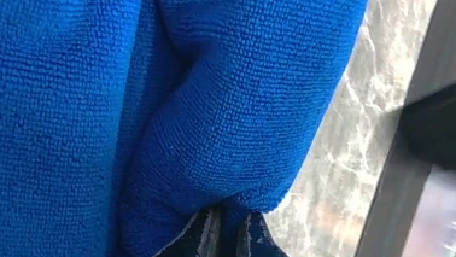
The Euclidean distance from the gripper fingertips to the blue cloth located at 110,46 is seven centimetres.
